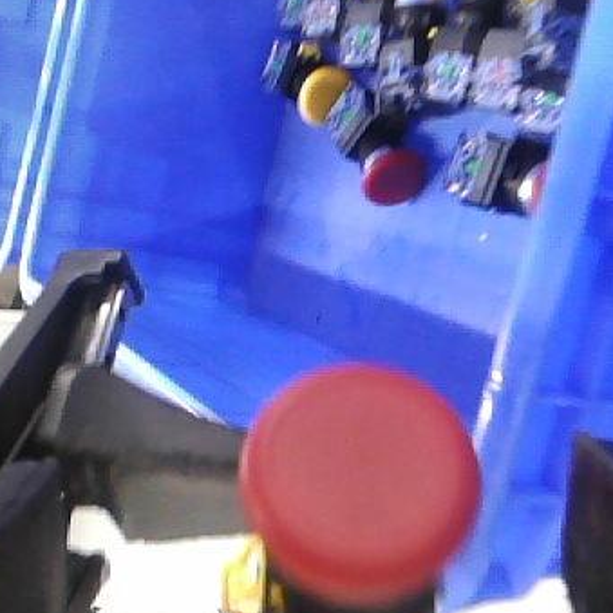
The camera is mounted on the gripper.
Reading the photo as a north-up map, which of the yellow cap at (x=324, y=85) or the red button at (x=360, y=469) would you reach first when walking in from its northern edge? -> the yellow cap
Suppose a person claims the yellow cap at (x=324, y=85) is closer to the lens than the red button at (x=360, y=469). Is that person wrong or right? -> wrong
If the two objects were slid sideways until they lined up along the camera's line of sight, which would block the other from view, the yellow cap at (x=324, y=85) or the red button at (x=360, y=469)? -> the red button
